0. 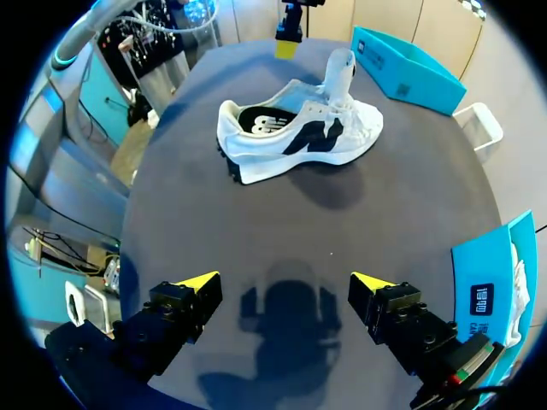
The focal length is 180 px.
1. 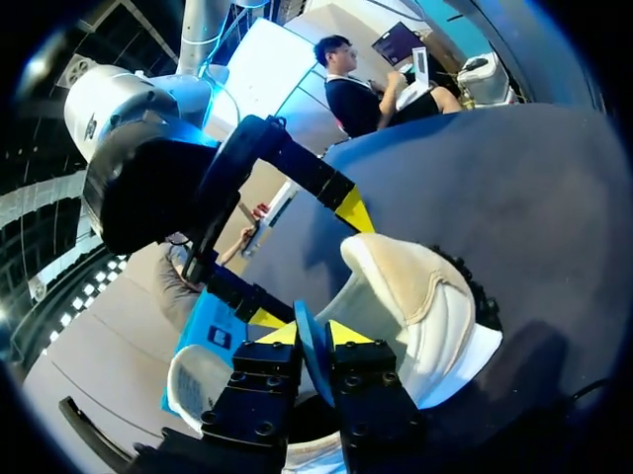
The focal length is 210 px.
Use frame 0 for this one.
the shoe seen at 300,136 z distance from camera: 221 mm.
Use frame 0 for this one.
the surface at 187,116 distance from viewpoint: 360 mm.
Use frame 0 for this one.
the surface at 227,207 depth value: 269 mm.
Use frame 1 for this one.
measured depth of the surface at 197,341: 344 mm.
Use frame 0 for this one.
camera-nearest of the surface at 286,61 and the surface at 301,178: The surface at 301,178.
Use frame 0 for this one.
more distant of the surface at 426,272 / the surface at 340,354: The surface at 426,272.
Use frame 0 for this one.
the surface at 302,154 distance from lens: 266 mm.
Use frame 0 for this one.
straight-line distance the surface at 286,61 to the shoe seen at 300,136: 460 mm.
